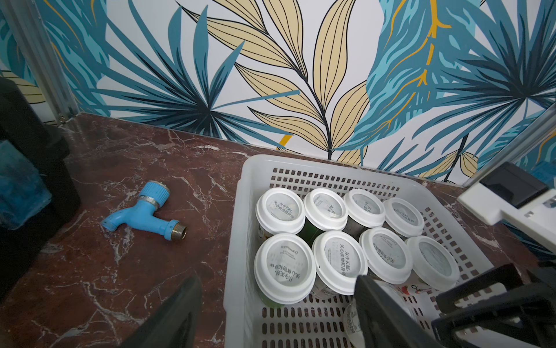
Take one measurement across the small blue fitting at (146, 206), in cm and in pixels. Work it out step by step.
Real span ~ 6.9 cm
Opposite edges: (143, 230), (150, 181)
Apparent span = sqrt((150 - 143)**2 + (230 - 181)**2) = 49 px
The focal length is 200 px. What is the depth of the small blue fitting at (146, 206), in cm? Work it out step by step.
Distance = focal length * real span / apparent span = 200 * 6.9 / 49 = 28.2 cm
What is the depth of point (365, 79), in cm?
45.9
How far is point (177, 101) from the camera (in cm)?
46.4
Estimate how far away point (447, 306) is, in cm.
21.3
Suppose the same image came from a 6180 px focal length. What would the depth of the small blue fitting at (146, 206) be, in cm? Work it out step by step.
Distance = focal length * real span / apparent span = 6180 * 6.9 / 49 = 870.2 cm
